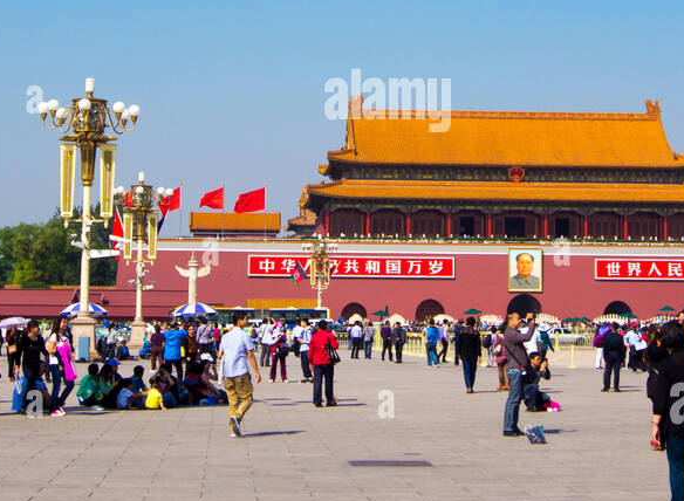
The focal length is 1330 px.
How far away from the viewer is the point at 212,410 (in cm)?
1929

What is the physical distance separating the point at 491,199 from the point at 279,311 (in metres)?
12.0

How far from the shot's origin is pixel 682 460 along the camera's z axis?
353 inches

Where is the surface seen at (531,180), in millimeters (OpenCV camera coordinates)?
(9099, -3342, 63461)

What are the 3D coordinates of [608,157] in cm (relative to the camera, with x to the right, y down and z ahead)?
(1299, -452, 6412)

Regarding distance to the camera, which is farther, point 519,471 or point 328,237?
point 328,237

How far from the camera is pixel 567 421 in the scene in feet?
57.5

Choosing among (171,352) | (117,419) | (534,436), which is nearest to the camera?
(534,436)

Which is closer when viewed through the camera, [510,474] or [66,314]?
[510,474]

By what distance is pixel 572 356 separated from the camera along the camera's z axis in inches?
1477

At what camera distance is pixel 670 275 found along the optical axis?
61254 millimetres

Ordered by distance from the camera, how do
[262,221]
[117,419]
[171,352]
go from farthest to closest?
[262,221] > [171,352] > [117,419]

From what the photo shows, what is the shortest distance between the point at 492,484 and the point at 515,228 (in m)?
53.0

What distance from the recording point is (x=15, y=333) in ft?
65.3

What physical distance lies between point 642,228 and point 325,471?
5323 centimetres

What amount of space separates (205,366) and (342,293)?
1568 inches

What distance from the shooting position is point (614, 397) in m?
22.6

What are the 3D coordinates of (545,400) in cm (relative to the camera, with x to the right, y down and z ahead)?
(284, 210, 1866)

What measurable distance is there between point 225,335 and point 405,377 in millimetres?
15035

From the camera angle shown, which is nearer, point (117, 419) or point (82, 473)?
point (82, 473)

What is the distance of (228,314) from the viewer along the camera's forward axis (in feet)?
185

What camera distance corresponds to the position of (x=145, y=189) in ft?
135

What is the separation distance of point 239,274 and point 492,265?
11561mm
